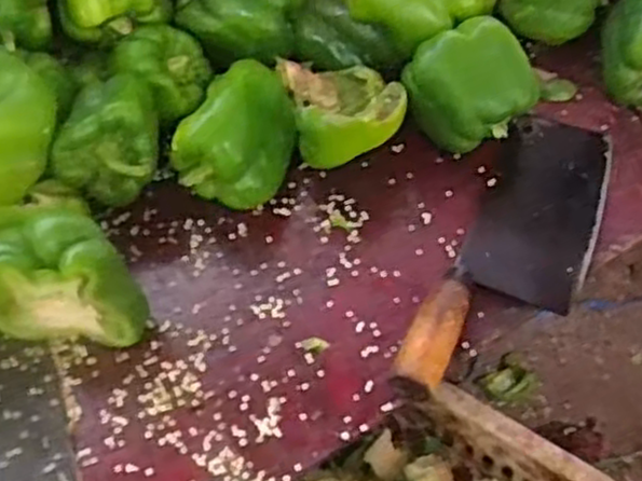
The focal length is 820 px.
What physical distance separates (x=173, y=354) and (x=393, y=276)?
0.548 ft

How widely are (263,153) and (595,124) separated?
0.279m

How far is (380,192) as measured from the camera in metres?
0.646

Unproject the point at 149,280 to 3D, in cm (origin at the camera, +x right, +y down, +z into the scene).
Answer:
(-12.8, 3.0, 61.7)

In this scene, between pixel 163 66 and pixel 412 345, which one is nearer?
pixel 412 345

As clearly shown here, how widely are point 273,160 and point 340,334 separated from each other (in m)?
0.153

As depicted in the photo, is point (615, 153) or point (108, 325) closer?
point (108, 325)

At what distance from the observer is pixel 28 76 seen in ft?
1.903

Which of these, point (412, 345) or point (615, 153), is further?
point (615, 153)

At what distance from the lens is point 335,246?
61.8 cm

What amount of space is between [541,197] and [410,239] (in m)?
0.108

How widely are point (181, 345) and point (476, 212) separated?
0.242 meters

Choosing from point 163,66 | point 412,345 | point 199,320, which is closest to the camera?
point 412,345

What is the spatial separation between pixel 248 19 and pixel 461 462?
386 millimetres

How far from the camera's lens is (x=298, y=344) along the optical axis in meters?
0.572

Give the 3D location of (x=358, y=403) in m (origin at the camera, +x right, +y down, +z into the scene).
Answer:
(0.025, 0.109, 0.544)

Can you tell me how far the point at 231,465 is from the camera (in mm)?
528

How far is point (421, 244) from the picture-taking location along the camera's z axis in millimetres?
615

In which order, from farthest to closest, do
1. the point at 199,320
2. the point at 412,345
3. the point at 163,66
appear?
the point at 163,66, the point at 199,320, the point at 412,345

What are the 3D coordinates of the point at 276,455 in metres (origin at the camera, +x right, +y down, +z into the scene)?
(-0.028, 0.139, 0.529)

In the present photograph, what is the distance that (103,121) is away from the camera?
598 mm

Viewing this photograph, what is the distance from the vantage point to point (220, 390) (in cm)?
55.8

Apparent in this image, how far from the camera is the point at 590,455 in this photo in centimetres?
80.2
